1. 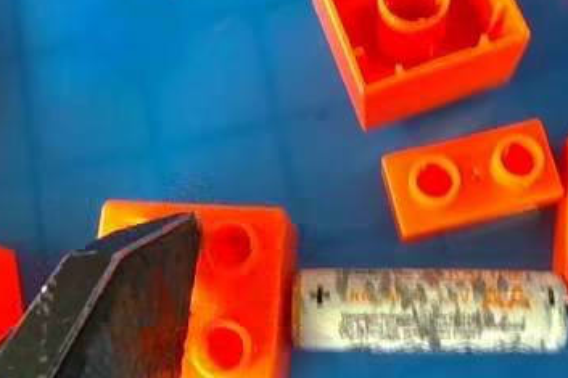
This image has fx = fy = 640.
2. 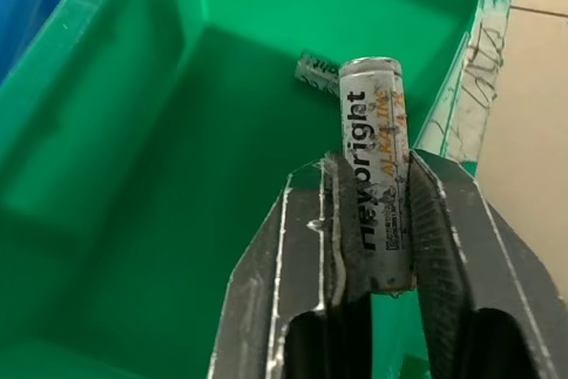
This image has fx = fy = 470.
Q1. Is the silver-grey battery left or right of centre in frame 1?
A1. right

